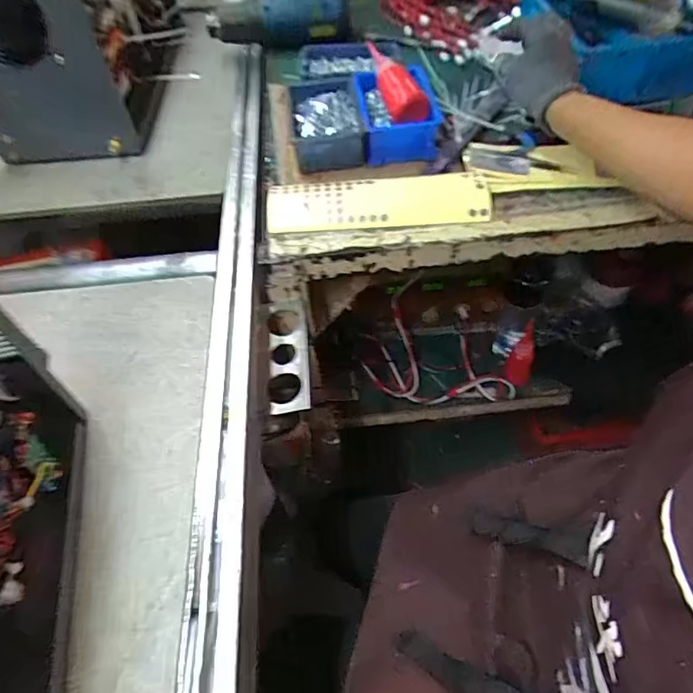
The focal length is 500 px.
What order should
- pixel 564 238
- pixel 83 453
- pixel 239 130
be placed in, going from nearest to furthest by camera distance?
pixel 83 453 < pixel 564 238 < pixel 239 130

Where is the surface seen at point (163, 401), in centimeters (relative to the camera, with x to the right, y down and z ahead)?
(-17.7, 5.3, 48.6)

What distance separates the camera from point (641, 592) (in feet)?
0.77

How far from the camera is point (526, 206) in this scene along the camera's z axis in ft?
2.00

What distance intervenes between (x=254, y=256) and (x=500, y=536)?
396mm

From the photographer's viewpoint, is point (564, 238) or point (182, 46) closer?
point (564, 238)

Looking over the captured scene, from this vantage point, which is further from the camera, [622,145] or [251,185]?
[251,185]

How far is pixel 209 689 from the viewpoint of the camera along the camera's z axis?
0.35 meters

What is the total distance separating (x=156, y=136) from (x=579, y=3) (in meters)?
0.68

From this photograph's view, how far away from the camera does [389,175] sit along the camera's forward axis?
2.086 feet

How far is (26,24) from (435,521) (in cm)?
75.2

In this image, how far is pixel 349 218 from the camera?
592mm

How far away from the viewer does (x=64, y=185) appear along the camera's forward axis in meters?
0.68

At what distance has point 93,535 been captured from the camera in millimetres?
412

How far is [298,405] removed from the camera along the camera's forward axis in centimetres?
53.3

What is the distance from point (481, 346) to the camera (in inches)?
38.42

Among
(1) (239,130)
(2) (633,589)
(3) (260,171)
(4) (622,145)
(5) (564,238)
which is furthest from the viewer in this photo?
(1) (239,130)

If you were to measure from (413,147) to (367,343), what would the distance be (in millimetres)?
415

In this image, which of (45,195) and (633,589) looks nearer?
(633,589)

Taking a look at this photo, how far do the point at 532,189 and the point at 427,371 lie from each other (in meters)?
0.43

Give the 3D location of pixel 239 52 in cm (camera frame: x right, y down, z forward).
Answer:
(-18.7, -51.4, 87.8)

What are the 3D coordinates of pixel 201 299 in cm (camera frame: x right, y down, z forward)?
(-16.1, -5.2, 55.9)

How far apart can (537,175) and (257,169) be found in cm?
36.7
